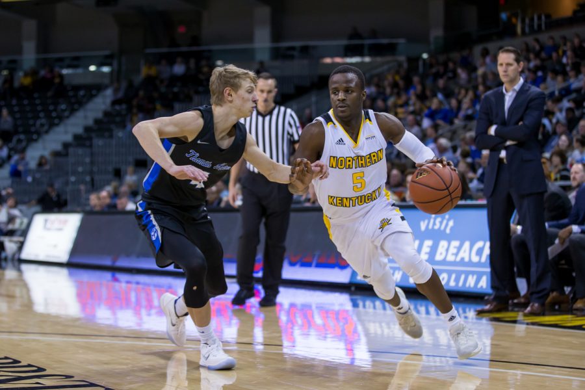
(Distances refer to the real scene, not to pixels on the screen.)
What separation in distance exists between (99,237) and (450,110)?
26.2ft

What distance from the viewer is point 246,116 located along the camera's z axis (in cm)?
503

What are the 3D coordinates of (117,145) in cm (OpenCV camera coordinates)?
(-459, -131, 2012)

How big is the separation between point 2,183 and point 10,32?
12375mm

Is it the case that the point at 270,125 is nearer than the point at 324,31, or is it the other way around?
the point at 270,125

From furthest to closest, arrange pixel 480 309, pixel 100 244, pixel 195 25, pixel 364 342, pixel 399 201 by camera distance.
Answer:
pixel 195 25
pixel 100 244
pixel 399 201
pixel 480 309
pixel 364 342

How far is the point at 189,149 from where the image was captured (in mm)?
4879

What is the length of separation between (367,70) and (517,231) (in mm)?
14015

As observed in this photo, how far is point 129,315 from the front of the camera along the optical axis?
727 cm

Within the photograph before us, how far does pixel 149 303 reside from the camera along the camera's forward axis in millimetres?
8258

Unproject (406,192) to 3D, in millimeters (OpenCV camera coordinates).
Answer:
(1588, -41, 10656)

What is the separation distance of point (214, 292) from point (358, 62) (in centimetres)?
1724

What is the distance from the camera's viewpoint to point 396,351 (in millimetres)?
5234

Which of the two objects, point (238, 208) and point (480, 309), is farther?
point (238, 208)

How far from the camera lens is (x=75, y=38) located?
102 ft

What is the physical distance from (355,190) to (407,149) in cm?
52

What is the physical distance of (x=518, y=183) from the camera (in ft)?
23.0

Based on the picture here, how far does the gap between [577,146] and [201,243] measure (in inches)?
318

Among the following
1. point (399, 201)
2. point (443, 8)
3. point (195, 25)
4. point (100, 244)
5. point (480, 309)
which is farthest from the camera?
point (195, 25)

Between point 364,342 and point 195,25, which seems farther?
point 195,25

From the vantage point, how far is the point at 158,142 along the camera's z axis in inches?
177

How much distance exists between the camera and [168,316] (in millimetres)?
5355

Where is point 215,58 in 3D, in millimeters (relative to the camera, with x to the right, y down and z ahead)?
(-2376, -4221, 23609)
